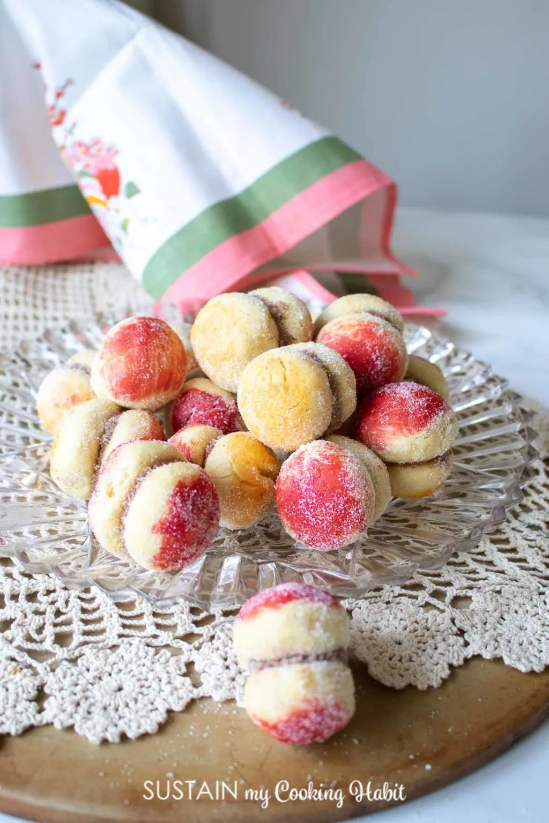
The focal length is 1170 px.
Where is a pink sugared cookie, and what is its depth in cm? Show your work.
Pixel: (296, 663)
Edges: (283, 584), (310, 742)
Span in the image = sqrt((310 - 283)**2 + (742 - 584)**2) = 160 px
Physical span ~ 4.9 cm
Depth = focal length * physical span / span in the image = 1170 * 4.9 / 160 = 35.8 cm
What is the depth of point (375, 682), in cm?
39.0
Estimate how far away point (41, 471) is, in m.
0.49
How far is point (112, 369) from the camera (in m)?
0.46
